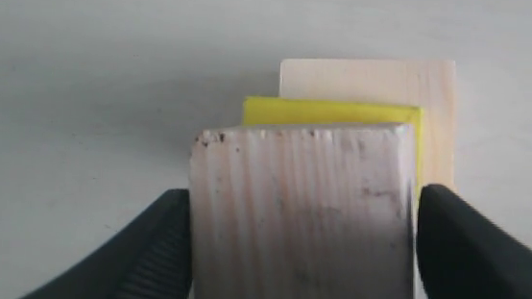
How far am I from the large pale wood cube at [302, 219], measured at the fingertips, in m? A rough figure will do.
0.02m
